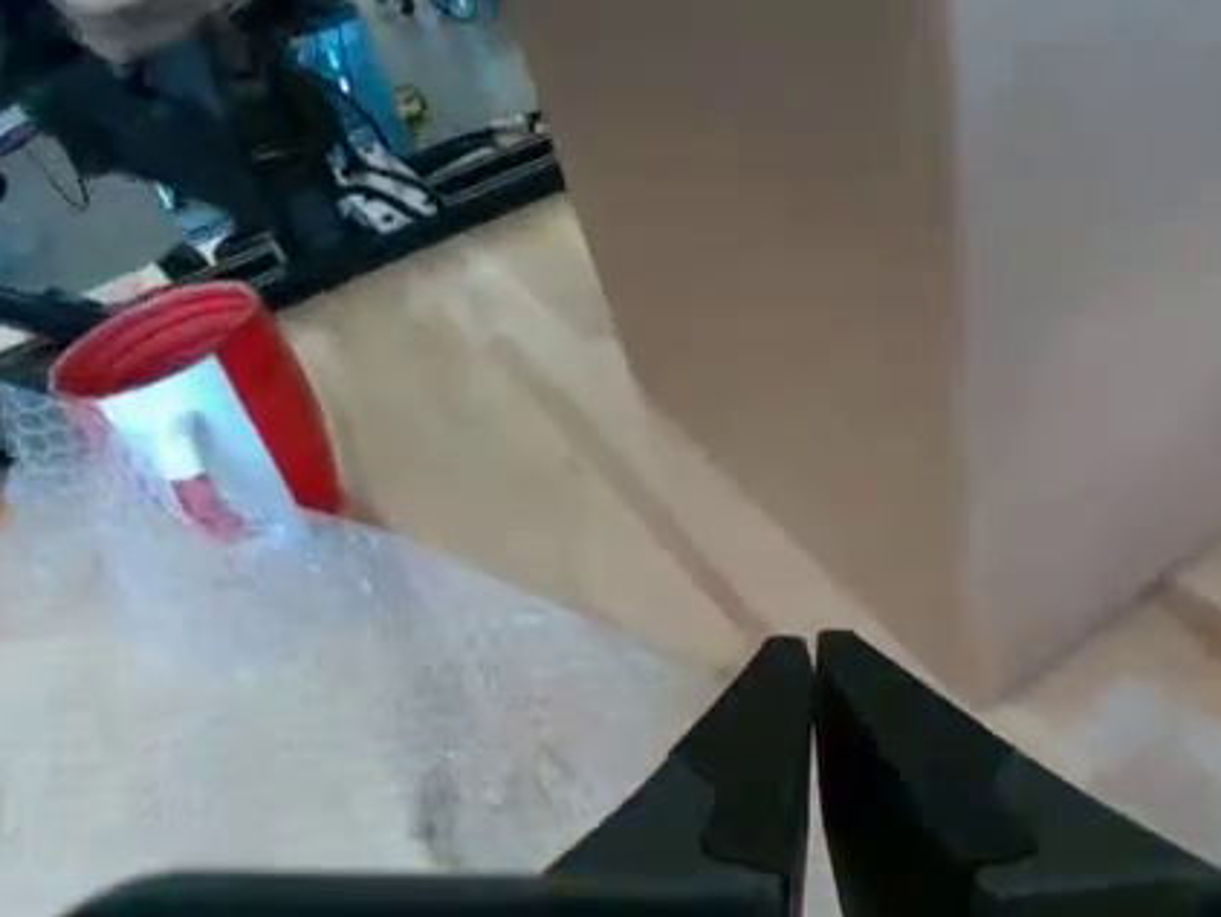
From this photo, how wide is the red mug? Answer: 0.074 m
Please, the length of the red mug? Answer: 0.108 m
